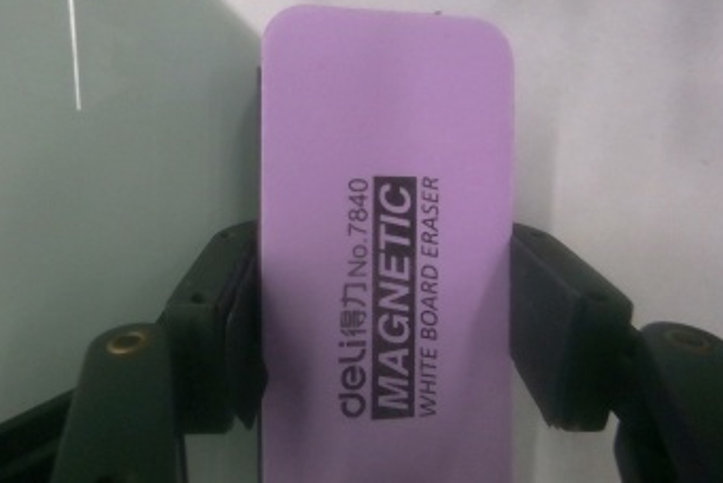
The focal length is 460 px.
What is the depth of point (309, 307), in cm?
7.5
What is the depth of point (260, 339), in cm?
7.6
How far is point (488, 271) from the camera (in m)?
0.08
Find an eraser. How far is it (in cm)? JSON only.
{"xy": [385, 224], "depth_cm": 7.7}
